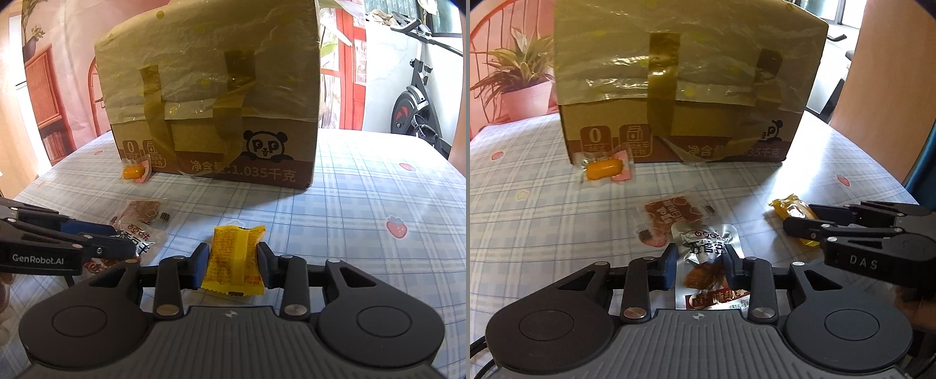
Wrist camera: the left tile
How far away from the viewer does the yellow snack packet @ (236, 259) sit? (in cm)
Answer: roughly 12.9 cm
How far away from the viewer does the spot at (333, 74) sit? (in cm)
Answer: roughly 50.7 cm
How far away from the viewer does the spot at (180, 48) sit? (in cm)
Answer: roughly 18.0 cm
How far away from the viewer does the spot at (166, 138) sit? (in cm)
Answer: roughly 25.3 cm
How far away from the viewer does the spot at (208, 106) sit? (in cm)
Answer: roughly 20.9 cm
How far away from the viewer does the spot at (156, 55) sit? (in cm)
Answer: roughly 19.4 cm
